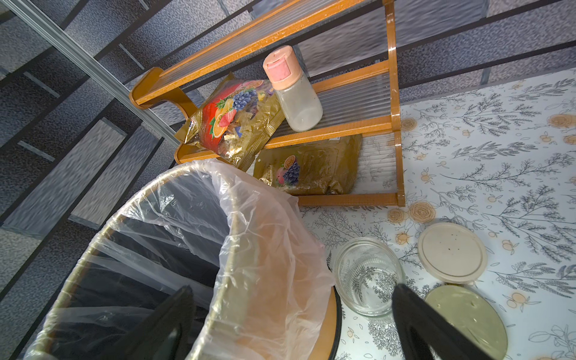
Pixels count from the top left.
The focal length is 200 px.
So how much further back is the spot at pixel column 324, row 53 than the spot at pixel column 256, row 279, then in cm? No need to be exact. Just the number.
34
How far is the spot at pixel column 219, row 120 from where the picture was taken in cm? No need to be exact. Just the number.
39
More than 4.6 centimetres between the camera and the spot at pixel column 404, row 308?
yes
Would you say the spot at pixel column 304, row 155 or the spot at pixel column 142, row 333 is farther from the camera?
spot at pixel column 304, row 155
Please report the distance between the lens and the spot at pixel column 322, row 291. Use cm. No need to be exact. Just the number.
17
